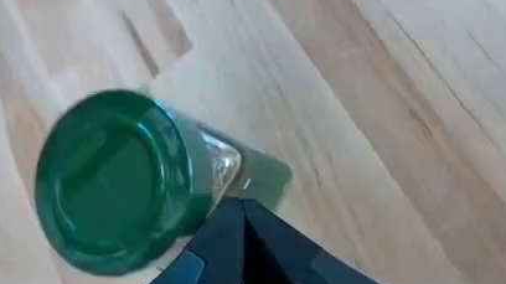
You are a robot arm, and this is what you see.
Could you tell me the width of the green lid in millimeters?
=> 41
